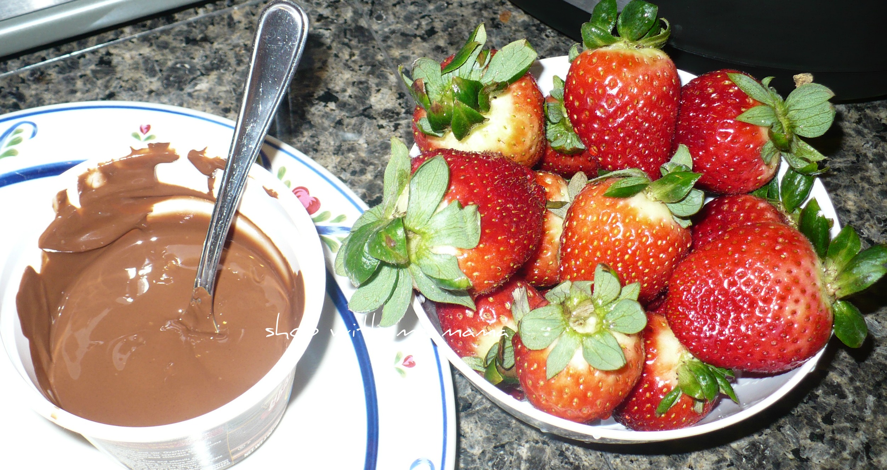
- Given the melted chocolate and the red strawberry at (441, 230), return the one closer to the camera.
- the red strawberry
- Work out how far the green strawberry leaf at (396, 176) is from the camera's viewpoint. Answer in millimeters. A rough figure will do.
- 219 mm
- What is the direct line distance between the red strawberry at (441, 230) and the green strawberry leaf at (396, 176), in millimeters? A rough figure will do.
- 20 mm
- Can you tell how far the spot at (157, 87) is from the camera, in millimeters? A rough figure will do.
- 333 mm
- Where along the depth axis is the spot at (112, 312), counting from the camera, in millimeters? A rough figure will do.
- 250 mm
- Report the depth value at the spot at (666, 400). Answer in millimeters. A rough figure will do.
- 230 mm
